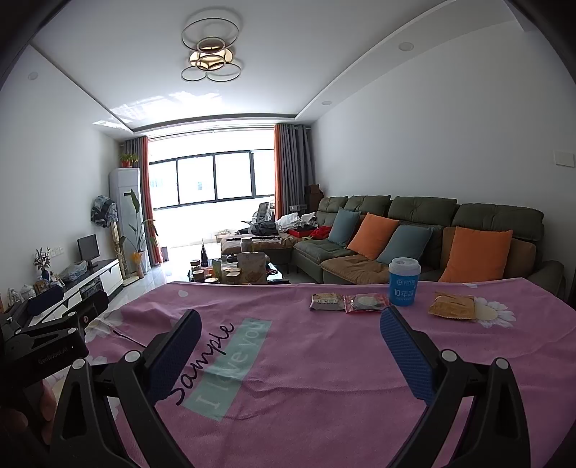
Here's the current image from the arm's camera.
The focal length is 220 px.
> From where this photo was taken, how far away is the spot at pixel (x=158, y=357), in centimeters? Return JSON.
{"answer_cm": 6.5}
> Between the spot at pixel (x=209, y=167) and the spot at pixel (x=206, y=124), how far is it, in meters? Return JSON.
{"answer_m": 1.567}
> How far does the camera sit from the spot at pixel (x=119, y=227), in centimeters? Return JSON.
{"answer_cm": 251.3}
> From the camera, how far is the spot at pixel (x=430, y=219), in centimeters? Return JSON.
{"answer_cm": 138.1}
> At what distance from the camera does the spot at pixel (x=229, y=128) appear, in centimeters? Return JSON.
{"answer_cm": 346.5}
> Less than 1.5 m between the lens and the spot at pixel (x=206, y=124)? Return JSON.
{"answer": false}
